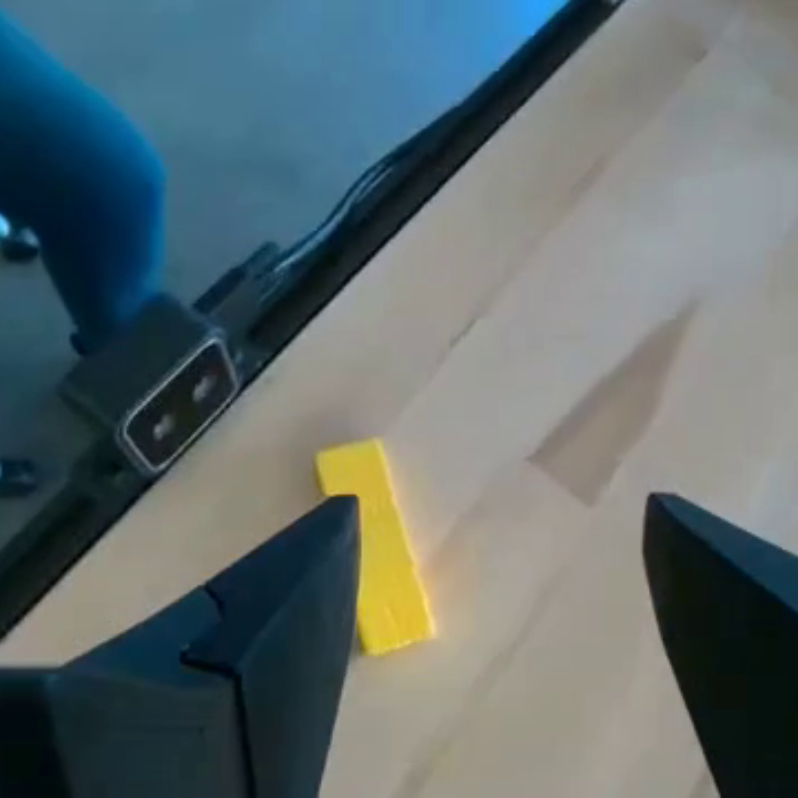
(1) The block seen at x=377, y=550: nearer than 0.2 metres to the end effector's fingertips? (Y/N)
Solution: Y.
